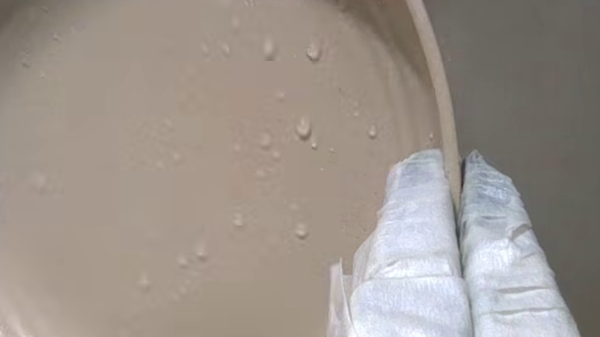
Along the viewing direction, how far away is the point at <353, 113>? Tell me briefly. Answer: Maybe 15.1 centimetres.
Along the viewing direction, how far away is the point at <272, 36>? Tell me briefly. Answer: Maybe 15.8 centimetres.
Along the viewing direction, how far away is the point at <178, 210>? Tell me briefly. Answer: Maybe 17.7 centimetres.
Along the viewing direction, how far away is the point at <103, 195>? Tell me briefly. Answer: Maybe 18.6 centimetres.
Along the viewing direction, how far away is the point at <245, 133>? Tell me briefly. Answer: Maybe 16.6 centimetres.
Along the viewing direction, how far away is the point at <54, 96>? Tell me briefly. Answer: Maybe 18.8 centimetres.
